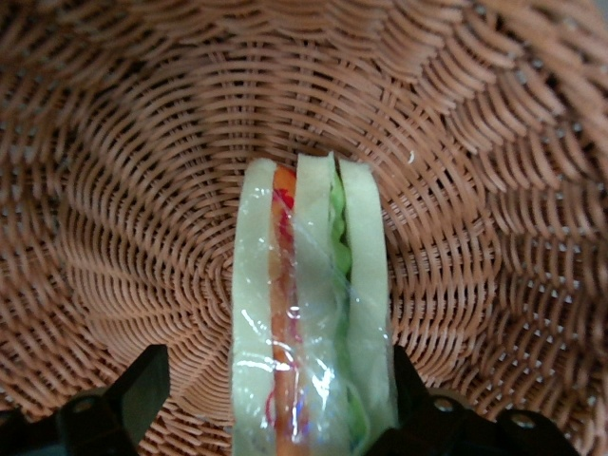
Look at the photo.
**The surface at x=60, y=88 and the surface at x=304, y=410: which one is nearer to the camera?**
surface at x=304, y=410

**Which is the far one, the sandwich at x=313, y=314 or the surface at x=255, y=68?**
surface at x=255, y=68

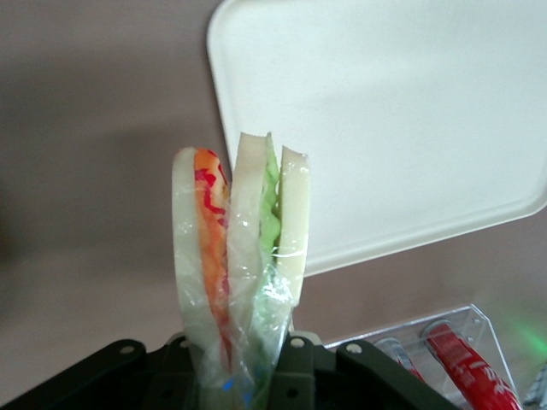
**The surface at x=522, y=185 and the tray at x=385, y=112: which one is nearer to the camera?**
tray at x=385, y=112

**Which is the far one, the surface at x=344, y=161 or the sandwich at x=243, y=231?**
surface at x=344, y=161

